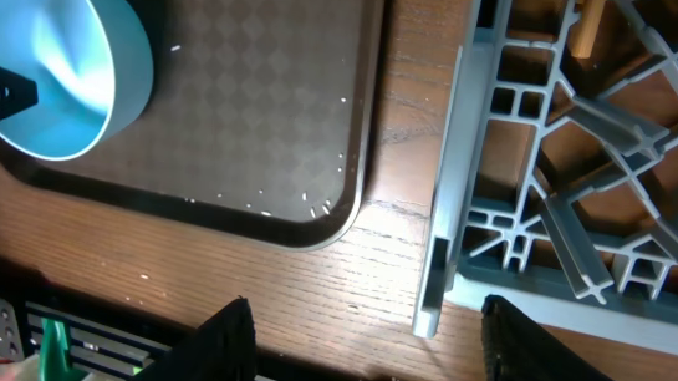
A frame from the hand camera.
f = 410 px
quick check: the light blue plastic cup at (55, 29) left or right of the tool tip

Left

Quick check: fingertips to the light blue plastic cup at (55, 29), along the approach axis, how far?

8.3 inches

